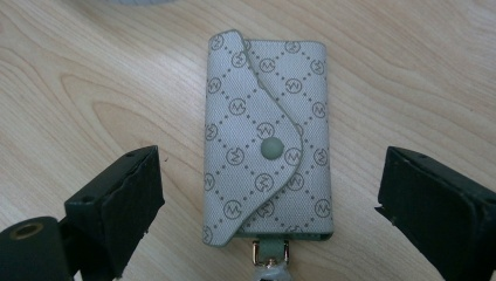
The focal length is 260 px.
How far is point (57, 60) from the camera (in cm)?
15.8
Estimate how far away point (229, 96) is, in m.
0.126
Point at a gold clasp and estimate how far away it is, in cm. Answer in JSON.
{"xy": [269, 251], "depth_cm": 12.5}
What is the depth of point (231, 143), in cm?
12.2
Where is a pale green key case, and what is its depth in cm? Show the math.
Pixel: (266, 141)
Opposite edges: (205, 138), (328, 138)
Span in the image = 328 - 205 = 123 px
Real span ≈ 6.2 cm
Distance from the camera = focal length · real span / span in the image = 260 · 6.2 / 123 = 13.1 cm
